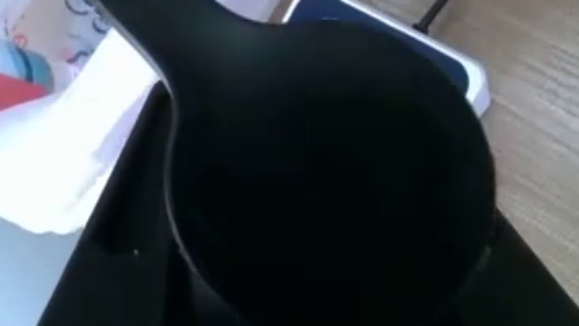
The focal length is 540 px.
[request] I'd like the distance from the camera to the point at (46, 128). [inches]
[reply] Approximately 10.4 in
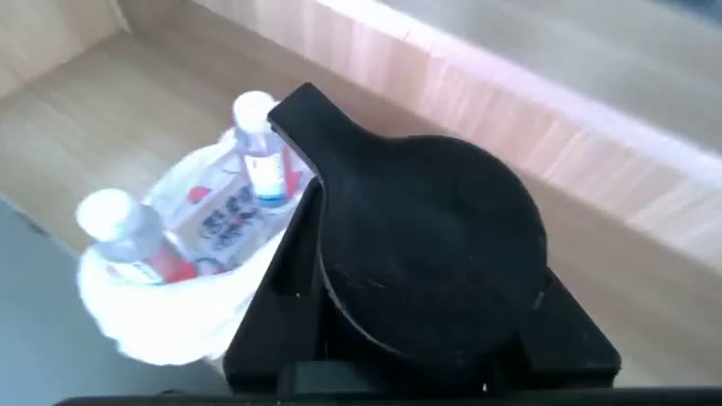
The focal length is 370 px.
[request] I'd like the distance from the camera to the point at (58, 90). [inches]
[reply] Approximately 21.8 in
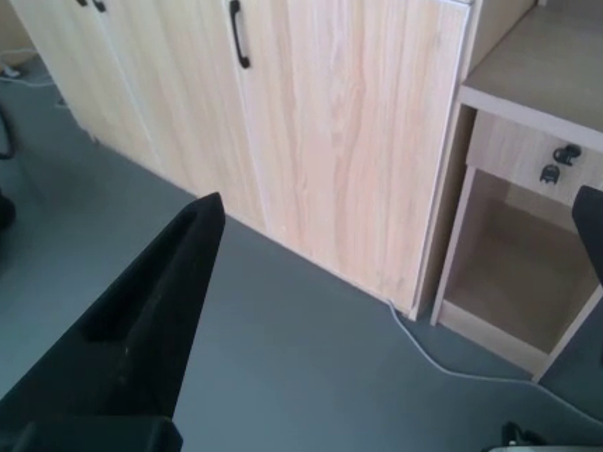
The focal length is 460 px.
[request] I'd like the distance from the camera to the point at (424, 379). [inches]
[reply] Approximately 37.9 in
